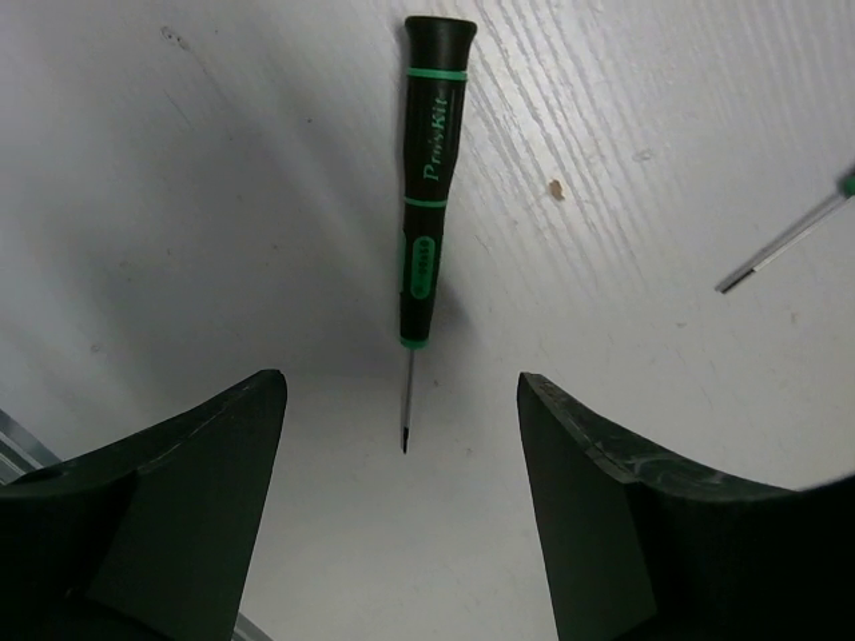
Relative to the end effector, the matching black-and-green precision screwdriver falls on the right.
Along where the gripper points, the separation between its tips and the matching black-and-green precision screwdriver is 60 millimetres.
